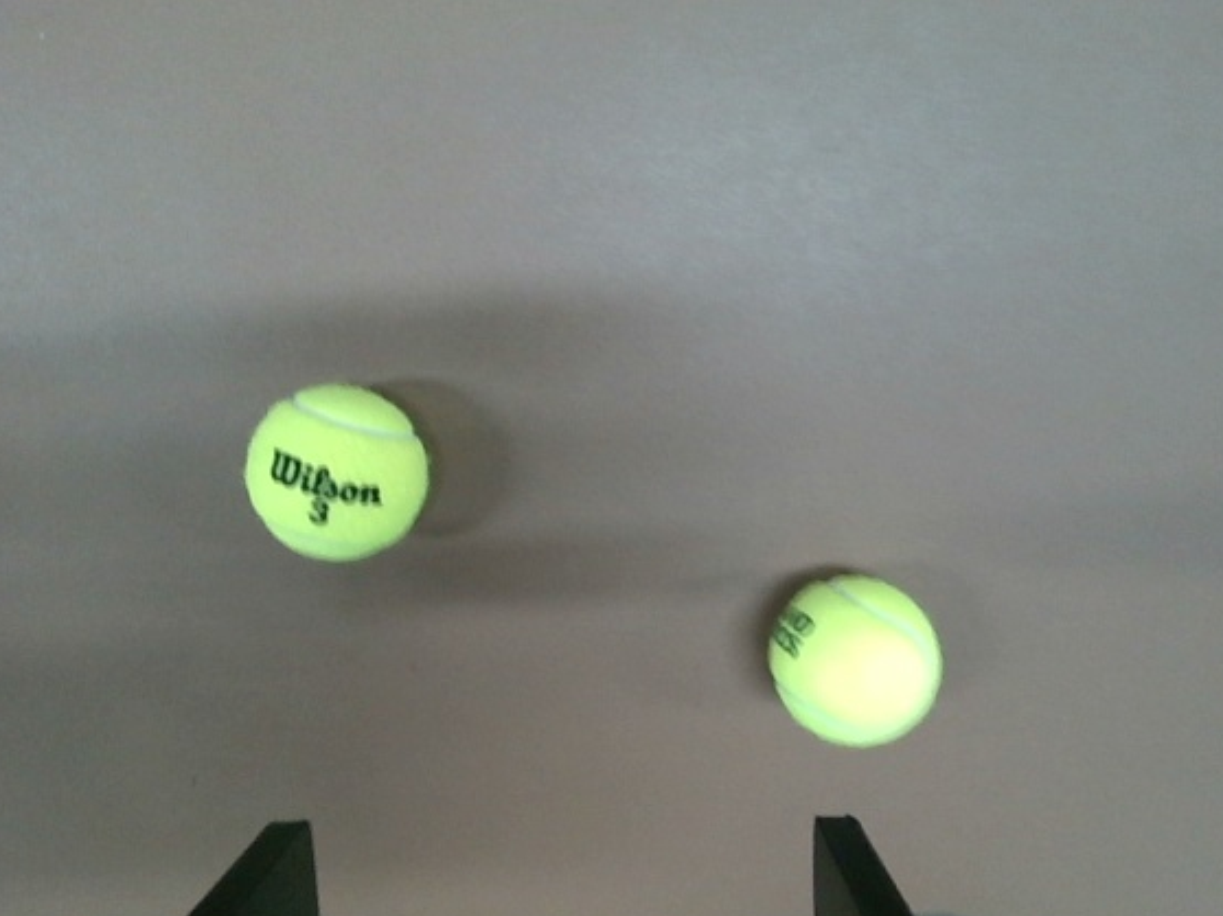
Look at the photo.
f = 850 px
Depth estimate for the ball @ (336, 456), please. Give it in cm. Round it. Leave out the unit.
31

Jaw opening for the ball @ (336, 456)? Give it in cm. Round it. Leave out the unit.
7

